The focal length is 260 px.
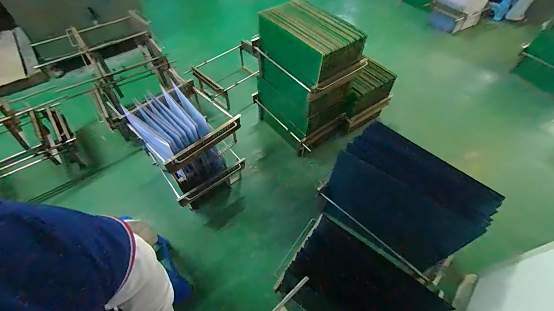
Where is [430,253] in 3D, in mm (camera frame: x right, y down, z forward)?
(756, 481, 1293)

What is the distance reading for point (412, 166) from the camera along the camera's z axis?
1394mm

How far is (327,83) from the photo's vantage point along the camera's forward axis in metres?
1.400

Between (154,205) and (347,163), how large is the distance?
1.248 meters

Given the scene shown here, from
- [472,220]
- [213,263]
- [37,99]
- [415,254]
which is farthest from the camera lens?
[37,99]

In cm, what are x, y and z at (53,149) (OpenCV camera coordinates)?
(-139.8, -3.7, 164.7)

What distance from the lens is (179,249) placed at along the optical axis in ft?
5.077

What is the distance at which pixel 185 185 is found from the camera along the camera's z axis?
142.8 centimetres

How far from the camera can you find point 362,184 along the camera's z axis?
60.16 inches

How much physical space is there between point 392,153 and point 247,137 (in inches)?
40.99

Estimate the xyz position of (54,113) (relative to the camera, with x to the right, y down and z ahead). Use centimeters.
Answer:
(-150.7, -28.6, 177.8)

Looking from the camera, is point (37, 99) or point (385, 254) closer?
point (385, 254)

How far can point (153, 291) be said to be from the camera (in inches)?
17.10

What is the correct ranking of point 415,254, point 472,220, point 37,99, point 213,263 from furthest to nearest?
point 37,99, point 213,263, point 415,254, point 472,220

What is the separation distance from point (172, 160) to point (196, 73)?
1241 millimetres

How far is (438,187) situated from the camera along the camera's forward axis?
1305 mm

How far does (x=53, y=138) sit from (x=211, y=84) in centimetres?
125.8

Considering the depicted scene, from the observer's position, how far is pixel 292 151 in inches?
75.95

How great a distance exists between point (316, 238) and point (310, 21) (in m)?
1.256

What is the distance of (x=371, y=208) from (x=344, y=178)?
22.6 centimetres

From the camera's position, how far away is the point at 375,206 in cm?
147.1

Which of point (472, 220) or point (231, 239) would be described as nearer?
point (472, 220)

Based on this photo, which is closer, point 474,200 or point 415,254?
point 474,200
